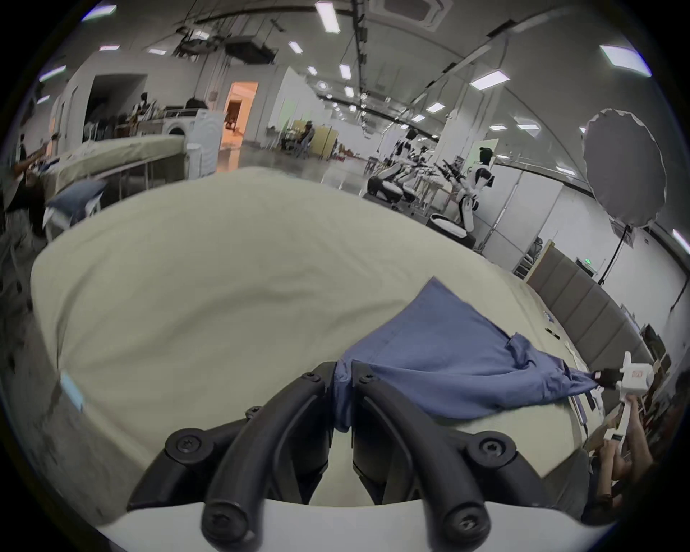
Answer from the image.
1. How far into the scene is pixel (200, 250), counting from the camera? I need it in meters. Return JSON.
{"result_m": 0.293}
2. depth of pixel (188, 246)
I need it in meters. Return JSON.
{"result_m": 0.287}
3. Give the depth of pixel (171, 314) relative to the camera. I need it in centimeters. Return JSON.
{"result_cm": 18.4}
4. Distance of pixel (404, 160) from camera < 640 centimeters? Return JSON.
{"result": true}
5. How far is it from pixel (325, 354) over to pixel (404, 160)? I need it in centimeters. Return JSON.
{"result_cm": 392.8}
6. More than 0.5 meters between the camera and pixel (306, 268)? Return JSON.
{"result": false}
